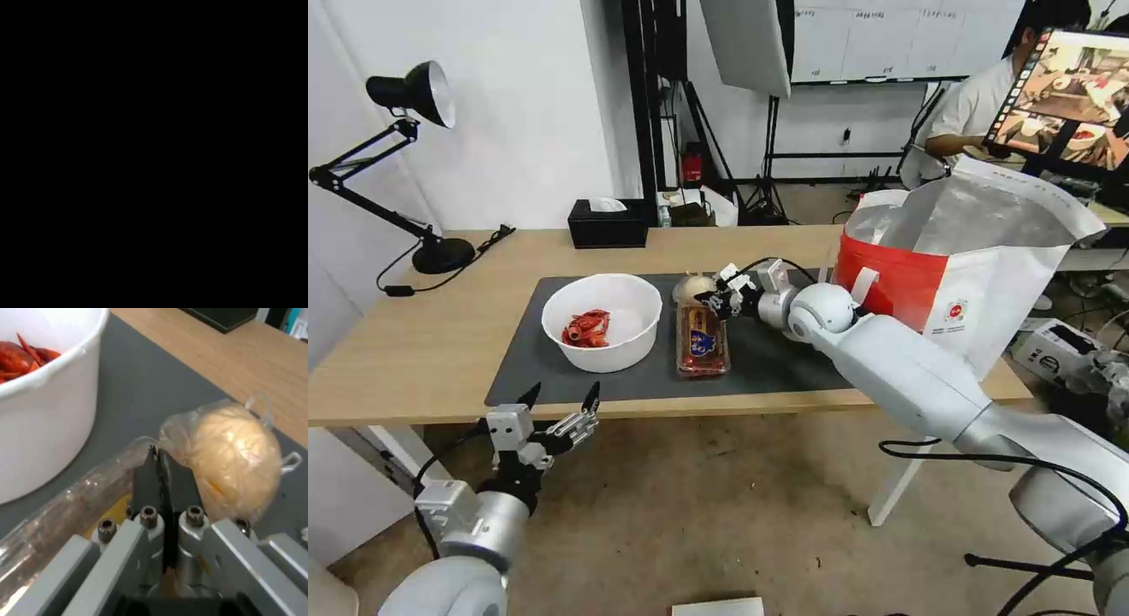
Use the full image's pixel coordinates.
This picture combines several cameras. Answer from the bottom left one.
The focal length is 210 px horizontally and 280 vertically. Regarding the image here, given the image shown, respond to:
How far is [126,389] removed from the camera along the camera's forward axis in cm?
26.9

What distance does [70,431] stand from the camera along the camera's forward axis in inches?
6.94

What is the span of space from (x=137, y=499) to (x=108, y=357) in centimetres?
24.6

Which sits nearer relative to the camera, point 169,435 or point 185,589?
point 185,589

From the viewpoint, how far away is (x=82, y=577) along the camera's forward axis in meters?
0.070

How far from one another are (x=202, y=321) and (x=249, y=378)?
15.5cm

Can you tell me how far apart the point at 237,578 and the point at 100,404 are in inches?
8.45

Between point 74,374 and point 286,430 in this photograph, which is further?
point 286,430

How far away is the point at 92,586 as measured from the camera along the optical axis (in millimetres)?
59

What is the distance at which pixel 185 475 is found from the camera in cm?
11.8

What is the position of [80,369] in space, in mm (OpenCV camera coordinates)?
(-55, -52, 154)

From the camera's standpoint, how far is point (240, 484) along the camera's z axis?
0.526ft

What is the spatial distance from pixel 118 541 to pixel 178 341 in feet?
1.136

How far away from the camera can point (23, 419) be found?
129mm

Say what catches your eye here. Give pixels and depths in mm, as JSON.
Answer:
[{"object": "wrapped ball", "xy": [234, 458], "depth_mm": 160}]

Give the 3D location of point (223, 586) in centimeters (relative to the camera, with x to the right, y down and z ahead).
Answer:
(2.5, 3.4, 7.8)

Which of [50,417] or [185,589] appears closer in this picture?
[185,589]

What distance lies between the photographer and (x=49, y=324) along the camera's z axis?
0.833 ft
